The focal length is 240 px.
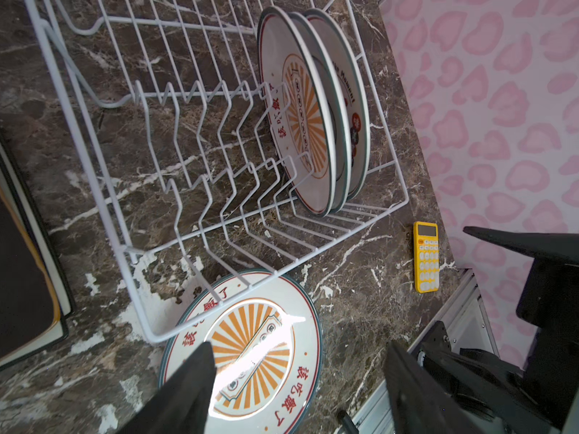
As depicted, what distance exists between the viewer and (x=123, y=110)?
0.273 metres

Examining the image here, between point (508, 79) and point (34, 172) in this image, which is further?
point (508, 79)

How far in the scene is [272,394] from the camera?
1.009 ft

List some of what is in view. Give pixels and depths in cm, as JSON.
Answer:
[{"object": "sunburst plate", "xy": [253, 349], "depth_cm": 30.3}, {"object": "yellow calculator", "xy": [426, 255], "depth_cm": 51.4}]

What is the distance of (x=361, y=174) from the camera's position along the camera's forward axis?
0.243 metres

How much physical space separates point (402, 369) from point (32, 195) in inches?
12.10

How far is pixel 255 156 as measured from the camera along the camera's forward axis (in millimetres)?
349

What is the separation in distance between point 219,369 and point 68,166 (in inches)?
9.86

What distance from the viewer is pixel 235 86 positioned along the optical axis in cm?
34.7

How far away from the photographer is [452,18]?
535 mm

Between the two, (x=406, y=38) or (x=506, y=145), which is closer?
(x=506, y=145)

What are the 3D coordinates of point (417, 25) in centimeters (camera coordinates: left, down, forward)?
(-31.9, -44.5, 59.1)

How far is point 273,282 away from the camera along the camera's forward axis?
1.038 ft

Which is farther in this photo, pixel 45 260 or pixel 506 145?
pixel 506 145

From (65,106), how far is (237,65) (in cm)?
24.9

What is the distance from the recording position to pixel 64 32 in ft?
0.840

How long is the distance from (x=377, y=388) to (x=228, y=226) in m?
0.363

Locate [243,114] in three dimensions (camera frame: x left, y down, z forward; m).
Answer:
(0.065, -0.136, 0.348)
